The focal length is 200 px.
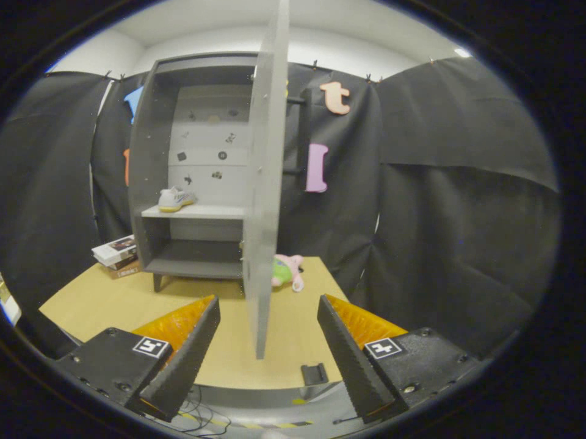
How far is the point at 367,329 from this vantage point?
0.293 ft

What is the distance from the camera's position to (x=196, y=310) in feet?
0.35

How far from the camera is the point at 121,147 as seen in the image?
58.2 cm

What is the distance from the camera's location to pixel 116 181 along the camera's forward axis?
611 millimetres

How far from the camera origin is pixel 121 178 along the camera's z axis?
2.028 feet

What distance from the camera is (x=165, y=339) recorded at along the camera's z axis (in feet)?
0.21

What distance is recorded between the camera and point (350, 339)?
0.08 m
